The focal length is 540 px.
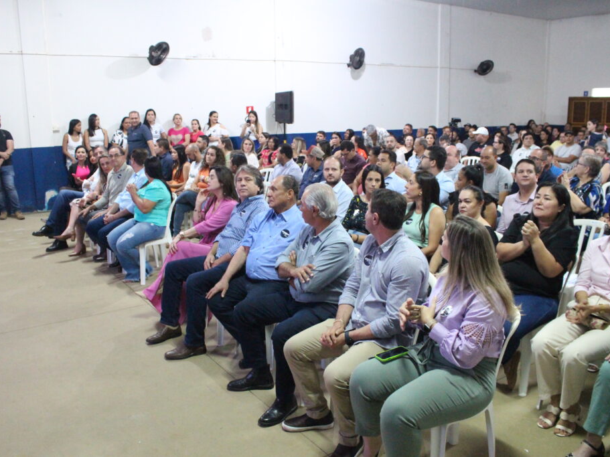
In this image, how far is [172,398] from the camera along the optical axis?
2.89 meters

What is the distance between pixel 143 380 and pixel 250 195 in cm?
131

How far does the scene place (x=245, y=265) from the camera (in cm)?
335

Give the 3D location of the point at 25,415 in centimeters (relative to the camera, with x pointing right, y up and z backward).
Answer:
(-141, -95, -277)

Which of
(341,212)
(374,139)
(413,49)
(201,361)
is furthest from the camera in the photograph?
(413,49)

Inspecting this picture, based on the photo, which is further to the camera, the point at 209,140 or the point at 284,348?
the point at 209,140

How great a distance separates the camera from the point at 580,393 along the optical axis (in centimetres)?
238

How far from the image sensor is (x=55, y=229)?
600 centimetres

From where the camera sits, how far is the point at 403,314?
2.05m

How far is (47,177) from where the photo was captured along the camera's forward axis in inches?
338

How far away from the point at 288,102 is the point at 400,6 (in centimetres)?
409

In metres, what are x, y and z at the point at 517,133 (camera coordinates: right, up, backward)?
(5.32, 2.38, -13.49)

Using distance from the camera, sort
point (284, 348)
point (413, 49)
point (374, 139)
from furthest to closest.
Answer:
point (413, 49) > point (374, 139) > point (284, 348)

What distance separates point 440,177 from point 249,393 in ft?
8.61

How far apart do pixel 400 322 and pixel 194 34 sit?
28.3 feet

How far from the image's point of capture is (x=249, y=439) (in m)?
2.50

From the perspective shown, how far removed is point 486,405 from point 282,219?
5.42 feet

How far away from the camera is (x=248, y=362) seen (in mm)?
3002

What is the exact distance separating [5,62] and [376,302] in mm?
7888

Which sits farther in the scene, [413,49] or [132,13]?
[413,49]

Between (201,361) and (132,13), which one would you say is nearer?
(201,361)

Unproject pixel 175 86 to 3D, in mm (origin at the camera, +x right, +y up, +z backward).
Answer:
(-2268, 2480, -9528)

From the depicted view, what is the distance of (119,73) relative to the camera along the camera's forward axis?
29.4 feet
